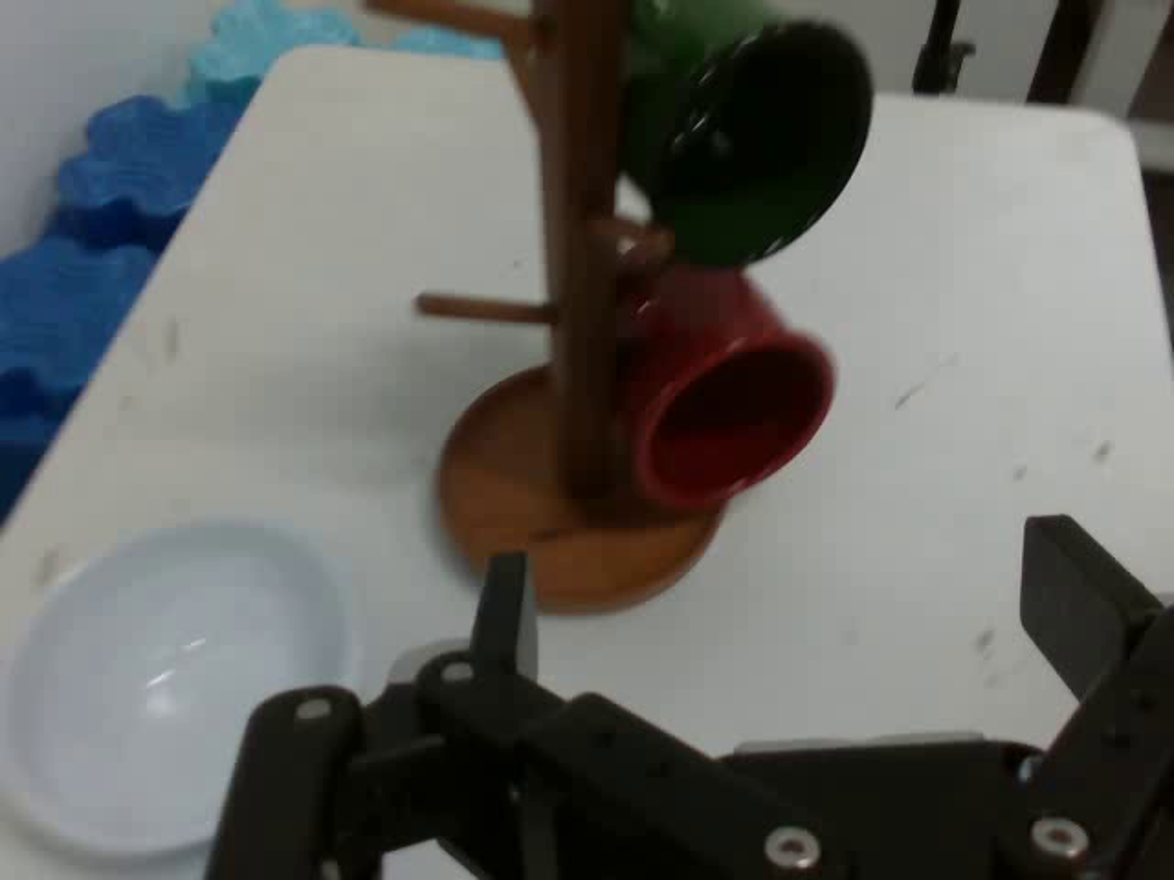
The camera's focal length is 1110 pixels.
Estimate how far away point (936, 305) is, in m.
0.65
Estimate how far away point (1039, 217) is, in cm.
69.4
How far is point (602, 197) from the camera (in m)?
0.40
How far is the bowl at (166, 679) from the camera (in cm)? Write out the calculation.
True size ≈ 15.6 cm
Edges: (43, 835), (277, 530)
Size in the image = √((277 − 43)² + (835 − 530)²) = 384 px
Distance from the camera = focal length × true size / size in the image = 1110 × 15.6 / 384 = 45.1 cm
